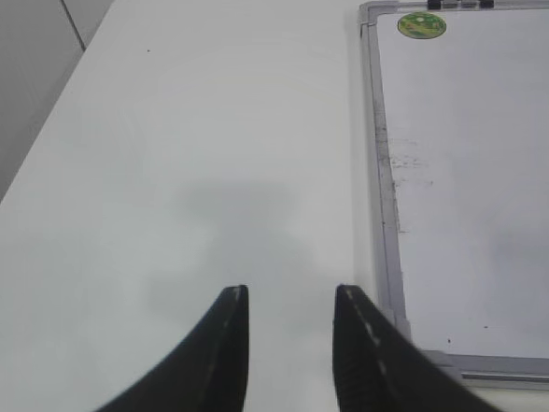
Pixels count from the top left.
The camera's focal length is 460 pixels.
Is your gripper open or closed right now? Open
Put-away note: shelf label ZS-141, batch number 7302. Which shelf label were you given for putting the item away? The shelf label is ZS-141.
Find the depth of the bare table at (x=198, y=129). around 46.6 cm
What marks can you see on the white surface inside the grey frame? Small dark scuffs and specks
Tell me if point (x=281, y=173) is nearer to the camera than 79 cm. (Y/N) Y
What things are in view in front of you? A white tabletop, a grey-framed white board with a green oval sticker, and two black gripper fingers are in view.
